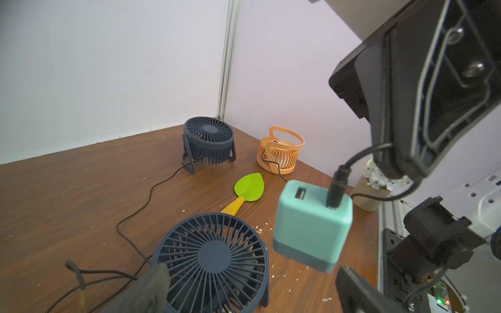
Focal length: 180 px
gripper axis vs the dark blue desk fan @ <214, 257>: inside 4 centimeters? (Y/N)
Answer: N
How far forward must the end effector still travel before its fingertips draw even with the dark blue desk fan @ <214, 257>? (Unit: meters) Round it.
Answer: 0.07
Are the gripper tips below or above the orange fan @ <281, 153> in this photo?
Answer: below
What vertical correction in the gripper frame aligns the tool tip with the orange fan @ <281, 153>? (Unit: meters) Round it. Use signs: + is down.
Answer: 0.11
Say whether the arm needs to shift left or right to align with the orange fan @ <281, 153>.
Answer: right
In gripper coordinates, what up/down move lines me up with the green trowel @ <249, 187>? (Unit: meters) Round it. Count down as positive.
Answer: 0.16
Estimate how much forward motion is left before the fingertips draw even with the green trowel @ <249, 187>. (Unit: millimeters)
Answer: 316
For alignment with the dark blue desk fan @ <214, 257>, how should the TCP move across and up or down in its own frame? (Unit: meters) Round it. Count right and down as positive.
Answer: (-0.04, 0.08)
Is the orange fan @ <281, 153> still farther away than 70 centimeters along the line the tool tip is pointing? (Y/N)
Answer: N
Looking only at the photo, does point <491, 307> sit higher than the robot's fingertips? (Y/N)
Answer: N
